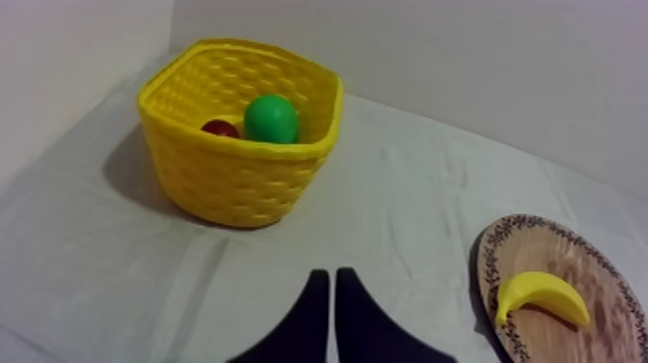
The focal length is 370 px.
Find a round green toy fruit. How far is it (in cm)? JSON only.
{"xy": [270, 117], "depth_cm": 40.1}
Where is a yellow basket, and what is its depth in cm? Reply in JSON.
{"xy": [231, 183], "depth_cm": 29.0}
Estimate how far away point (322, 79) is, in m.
0.429
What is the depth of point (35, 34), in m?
0.284
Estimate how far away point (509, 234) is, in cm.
42.8
